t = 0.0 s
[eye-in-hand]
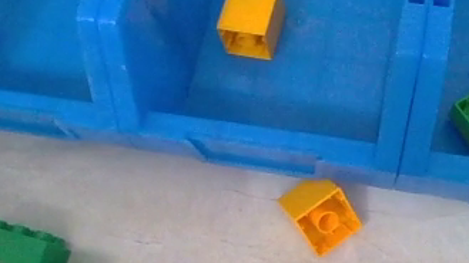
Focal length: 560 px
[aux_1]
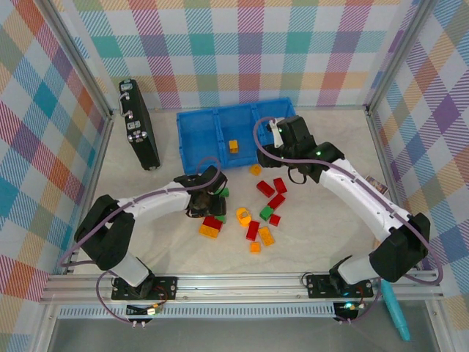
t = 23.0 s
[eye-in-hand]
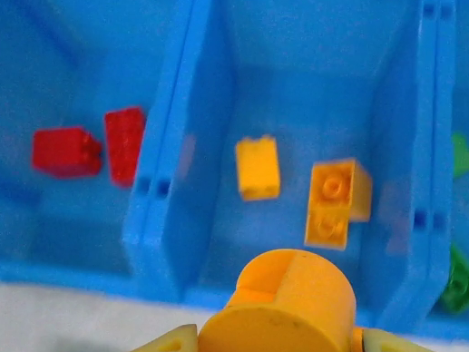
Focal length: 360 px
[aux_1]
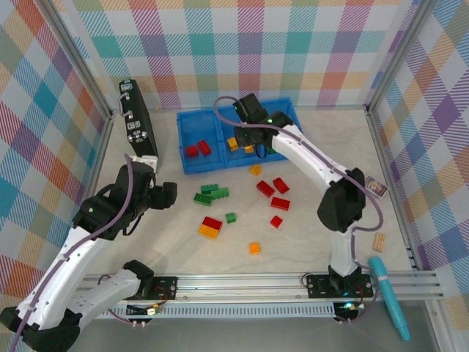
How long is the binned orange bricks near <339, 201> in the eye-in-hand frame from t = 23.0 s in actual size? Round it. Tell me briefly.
Somewhere around 7 cm.

